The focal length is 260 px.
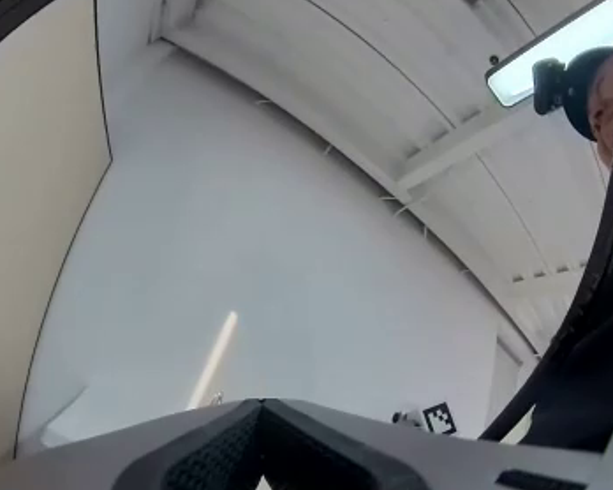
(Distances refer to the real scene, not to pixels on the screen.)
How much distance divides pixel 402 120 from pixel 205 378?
2.030 meters

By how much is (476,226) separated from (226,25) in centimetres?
261.3

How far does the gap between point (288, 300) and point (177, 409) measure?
799mm

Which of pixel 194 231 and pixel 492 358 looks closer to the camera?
pixel 194 231

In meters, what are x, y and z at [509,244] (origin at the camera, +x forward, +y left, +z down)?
(2.382, -1.996, -0.045)

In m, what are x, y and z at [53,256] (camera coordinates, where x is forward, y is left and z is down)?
(0.772, 0.983, 0.023)

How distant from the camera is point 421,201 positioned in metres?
2.167

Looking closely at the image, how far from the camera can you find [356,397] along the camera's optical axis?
1517 millimetres

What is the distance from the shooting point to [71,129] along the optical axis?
0.658 metres

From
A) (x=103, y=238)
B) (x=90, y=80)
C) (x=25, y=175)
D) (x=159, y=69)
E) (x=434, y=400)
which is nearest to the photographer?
(x=25, y=175)

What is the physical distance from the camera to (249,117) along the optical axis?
5.688ft

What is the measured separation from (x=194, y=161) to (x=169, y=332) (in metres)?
0.943

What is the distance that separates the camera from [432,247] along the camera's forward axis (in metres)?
2.487

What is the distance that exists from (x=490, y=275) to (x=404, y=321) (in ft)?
4.912

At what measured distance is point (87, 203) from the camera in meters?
0.978

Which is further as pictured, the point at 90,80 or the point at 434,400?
the point at 434,400

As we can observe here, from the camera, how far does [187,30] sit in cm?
149.0

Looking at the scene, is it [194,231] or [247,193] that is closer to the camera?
[194,231]

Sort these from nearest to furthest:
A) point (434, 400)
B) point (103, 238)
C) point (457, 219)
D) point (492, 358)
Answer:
point (103, 238) < point (434, 400) < point (457, 219) < point (492, 358)

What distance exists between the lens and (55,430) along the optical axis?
405 millimetres

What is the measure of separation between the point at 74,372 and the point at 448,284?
2.886 m

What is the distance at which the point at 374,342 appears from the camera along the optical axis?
1726mm

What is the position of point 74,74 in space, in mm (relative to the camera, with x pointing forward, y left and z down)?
(560, 666, -544)
